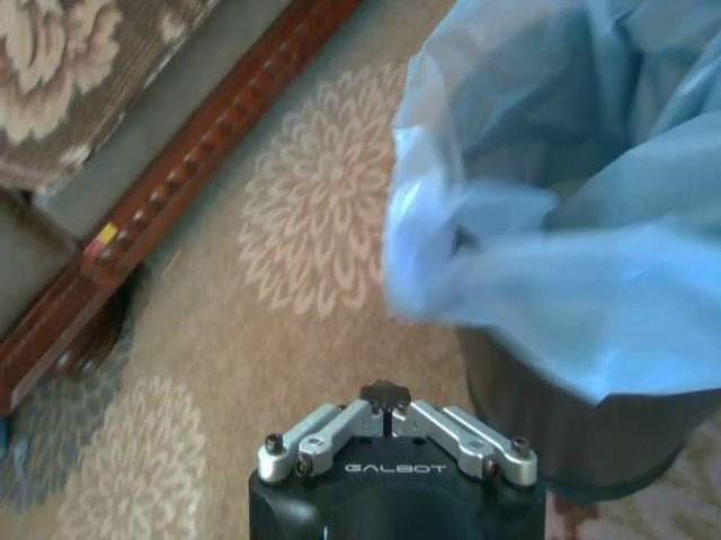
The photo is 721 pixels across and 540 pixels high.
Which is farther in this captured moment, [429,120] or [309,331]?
[309,331]

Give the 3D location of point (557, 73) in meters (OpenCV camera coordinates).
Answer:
(0.153, -0.120, 0.292)

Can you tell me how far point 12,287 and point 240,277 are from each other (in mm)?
351

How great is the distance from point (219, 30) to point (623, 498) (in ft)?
2.441

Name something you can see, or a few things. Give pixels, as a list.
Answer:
- garbage bag [562,258]

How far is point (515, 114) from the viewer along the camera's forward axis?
306mm

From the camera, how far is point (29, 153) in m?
0.482

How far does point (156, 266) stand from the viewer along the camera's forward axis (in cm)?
81.3

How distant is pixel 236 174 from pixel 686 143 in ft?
2.568

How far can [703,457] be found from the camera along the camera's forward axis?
0.348 meters

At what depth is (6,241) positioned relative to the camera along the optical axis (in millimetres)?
564

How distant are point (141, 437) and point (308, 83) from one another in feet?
2.089

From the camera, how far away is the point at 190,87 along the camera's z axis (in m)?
0.636

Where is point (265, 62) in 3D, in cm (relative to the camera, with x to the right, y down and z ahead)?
(-18.6, -29.6, 68.2)

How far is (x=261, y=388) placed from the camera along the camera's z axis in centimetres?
57.3

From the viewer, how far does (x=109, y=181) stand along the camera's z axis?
0.620m

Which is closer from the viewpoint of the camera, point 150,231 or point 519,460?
point 519,460

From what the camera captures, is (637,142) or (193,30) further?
(193,30)
